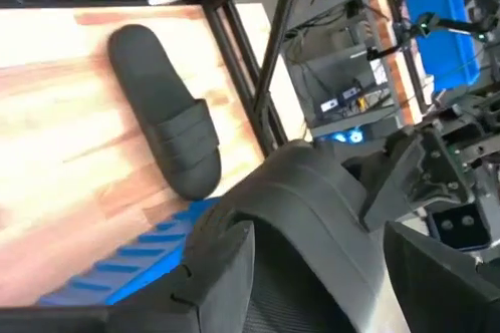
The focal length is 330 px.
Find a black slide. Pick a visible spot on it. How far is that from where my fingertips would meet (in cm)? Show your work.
Where the fingertips would meet: pixel (328, 234), depth ≈ 10.9 cm
Black slide: pixel (172, 114), depth ≈ 46.6 cm
Ahead = object depth - fingertip depth = 46.6 - 10.9 = 35.7 cm
Right of the fingertips ≈ -18.8 cm
Down from the fingertips ≈ -11.0 cm
Distance = √(ahead² + right² + down²) = √(35.7² + (-18.8)² + (-11.0)²) = 41.8 cm
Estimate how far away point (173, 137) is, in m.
0.45
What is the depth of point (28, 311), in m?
0.04
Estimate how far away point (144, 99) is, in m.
0.45
